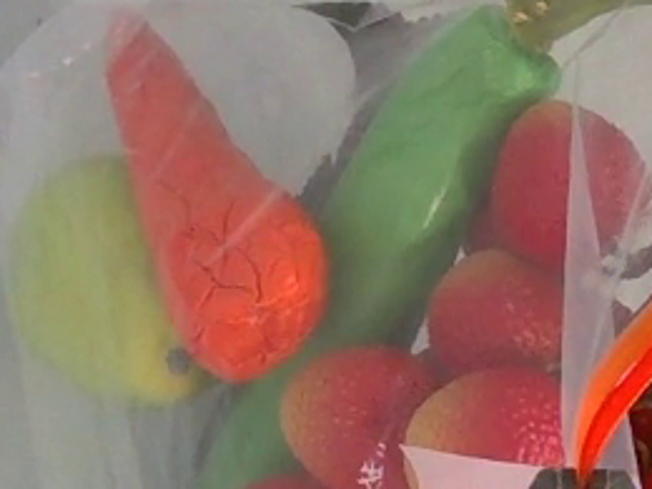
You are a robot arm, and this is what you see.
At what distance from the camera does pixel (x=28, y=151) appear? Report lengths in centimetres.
37.5 centimetres
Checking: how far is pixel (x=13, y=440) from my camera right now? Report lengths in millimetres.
366 millimetres
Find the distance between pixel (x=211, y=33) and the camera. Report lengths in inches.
15.0 inches
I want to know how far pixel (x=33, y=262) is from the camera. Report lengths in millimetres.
367 millimetres
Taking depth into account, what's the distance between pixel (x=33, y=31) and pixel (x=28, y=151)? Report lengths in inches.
1.7 inches
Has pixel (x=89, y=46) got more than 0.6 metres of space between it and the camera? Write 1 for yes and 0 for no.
0
